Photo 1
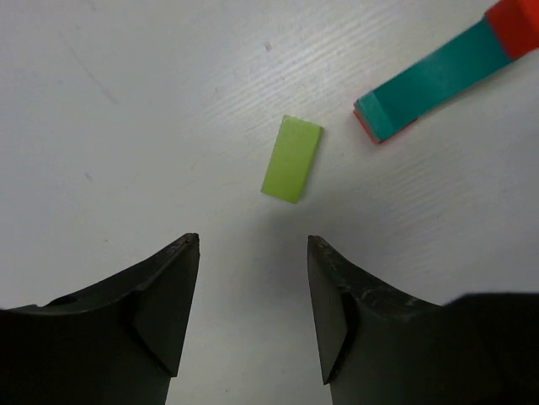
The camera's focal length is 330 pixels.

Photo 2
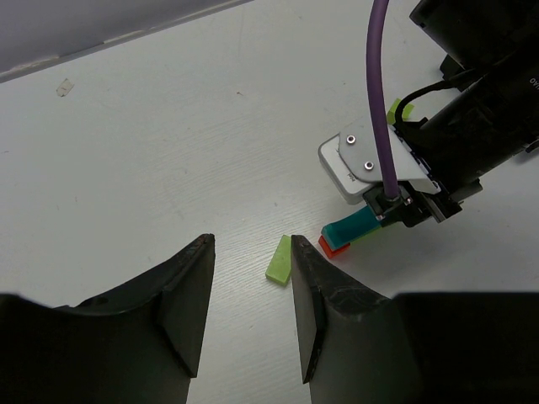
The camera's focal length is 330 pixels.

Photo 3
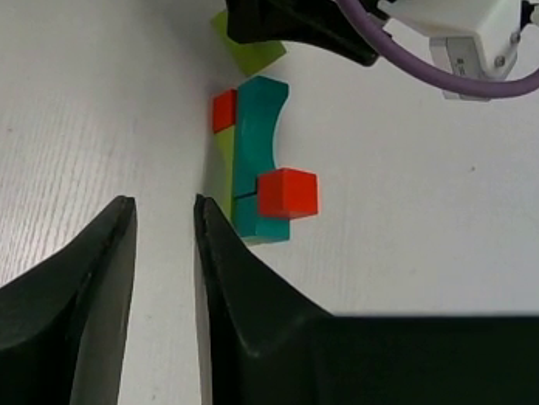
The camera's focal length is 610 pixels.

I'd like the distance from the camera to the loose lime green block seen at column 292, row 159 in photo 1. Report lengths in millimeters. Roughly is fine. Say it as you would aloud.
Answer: two hundred two millimetres
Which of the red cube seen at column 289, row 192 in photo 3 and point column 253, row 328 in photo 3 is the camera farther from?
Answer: the red cube seen at column 289, row 192 in photo 3
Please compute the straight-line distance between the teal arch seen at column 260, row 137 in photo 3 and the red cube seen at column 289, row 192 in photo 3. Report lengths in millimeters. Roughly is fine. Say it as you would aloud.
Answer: fifty-four millimetres
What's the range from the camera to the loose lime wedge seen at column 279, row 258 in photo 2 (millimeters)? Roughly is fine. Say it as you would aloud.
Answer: three hundred sixty-seven millimetres
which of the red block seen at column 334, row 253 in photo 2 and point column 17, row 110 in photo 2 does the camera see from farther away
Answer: point column 17, row 110 in photo 2
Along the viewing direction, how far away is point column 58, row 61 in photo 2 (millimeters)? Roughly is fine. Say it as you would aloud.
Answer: five hundred twenty-two millimetres
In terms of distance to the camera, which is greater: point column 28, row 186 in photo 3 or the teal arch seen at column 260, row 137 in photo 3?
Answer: the teal arch seen at column 260, row 137 in photo 3
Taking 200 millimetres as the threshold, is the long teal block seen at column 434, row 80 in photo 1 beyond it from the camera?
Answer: no
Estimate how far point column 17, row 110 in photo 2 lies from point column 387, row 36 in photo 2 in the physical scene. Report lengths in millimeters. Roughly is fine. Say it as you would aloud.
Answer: five hundred sixty-eight millimetres
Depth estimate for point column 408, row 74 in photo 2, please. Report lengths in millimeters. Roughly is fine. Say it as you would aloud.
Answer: four hundred seventy-seven millimetres
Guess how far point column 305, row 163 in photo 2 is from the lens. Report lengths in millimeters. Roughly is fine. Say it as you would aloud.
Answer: four hundred thirty-three millimetres
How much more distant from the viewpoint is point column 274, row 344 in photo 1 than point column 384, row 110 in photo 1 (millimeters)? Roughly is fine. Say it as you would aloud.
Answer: ninety-five millimetres
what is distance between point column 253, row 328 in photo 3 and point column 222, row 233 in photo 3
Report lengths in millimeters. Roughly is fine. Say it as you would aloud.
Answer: forty-seven millimetres
